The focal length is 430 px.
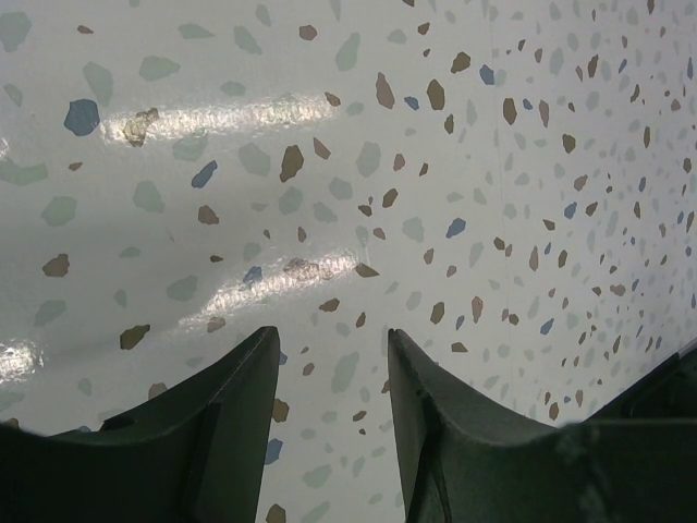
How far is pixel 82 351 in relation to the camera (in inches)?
7.44

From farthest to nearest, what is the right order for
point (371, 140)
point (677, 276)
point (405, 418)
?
point (677, 276) > point (371, 140) > point (405, 418)

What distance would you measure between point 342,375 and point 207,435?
0.646ft

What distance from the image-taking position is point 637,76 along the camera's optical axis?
389mm

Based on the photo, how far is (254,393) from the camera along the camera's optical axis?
10.6 centimetres

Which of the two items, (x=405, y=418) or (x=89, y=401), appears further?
(x=89, y=401)

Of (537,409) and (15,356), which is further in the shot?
(537,409)

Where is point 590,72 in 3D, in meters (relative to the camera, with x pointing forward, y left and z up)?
(0.352, -0.197, 0.161)

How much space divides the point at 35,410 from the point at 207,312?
82mm

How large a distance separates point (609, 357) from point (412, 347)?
1.336 feet

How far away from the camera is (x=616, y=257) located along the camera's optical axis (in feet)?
1.36

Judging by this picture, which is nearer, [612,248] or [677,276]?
[612,248]

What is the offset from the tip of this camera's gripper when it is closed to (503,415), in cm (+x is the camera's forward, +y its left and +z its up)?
(-7.2, -3.5, -0.3)

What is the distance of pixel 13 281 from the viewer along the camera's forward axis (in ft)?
0.57

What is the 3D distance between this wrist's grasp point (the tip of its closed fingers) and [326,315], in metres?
0.10

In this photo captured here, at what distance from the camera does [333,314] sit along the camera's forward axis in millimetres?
255

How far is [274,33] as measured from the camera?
0.698ft

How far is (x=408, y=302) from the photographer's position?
0.28 metres

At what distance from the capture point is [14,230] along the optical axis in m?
0.17

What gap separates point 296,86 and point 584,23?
10.40 inches

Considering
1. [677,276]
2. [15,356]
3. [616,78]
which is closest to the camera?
[15,356]

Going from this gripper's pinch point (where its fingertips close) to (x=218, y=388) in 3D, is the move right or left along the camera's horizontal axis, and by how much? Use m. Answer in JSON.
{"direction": "left", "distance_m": 0.021}

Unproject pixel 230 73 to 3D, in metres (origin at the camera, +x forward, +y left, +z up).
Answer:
(0.205, 0.061, 0.093)

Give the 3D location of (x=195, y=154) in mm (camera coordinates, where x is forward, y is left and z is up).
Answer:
(202, 76, 53)

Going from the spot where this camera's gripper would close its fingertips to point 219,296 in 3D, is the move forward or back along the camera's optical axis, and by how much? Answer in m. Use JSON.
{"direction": "forward", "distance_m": 0.069}

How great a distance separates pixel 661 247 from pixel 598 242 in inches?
5.08

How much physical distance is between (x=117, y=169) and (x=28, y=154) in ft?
0.10
